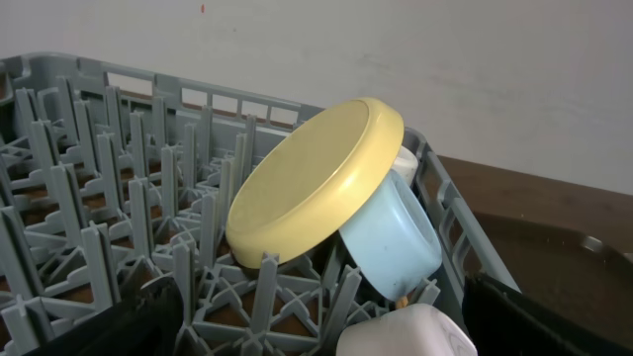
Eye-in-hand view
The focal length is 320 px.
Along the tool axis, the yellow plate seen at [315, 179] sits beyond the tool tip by thirteen centimetres.
